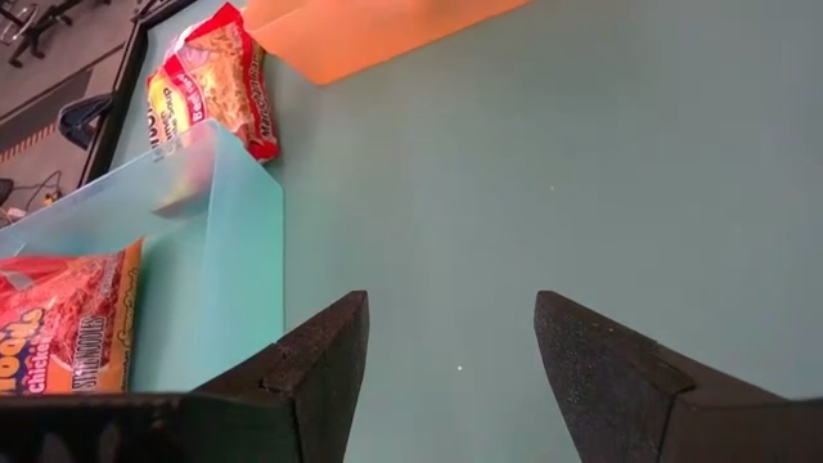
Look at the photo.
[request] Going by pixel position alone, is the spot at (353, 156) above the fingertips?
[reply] yes
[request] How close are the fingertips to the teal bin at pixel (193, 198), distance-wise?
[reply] 278 millimetres
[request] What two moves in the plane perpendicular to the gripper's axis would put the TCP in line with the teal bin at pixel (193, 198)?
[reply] left: 180 millimetres, down: 26 millimetres
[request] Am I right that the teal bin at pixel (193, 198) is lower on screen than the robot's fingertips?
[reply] no
